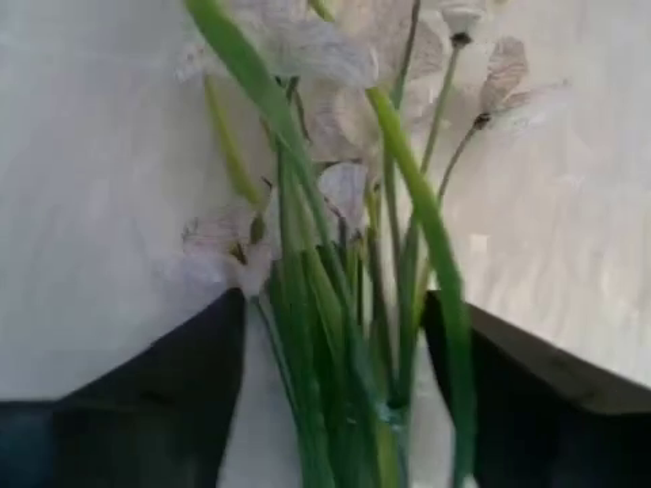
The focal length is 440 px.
**Question:** what is distance of the spot at pixel column 10, row 152 to the camera
**Answer:** 103 millimeters

**Question:** Of the spot at pixel column 171, row 438 and the spot at pixel column 164, row 330, which has the smaller depth?
**Answer:** The spot at pixel column 171, row 438

**Question:** Measure the spot at pixel column 10, row 152 to the spot at pixel column 250, row 118, straight line.
**Answer:** 61 millimeters

**Question:** Compute the norm of the vector from the spot at pixel column 404, row 244 to the spot at pixel column 83, row 87.
**Answer:** 93 millimeters

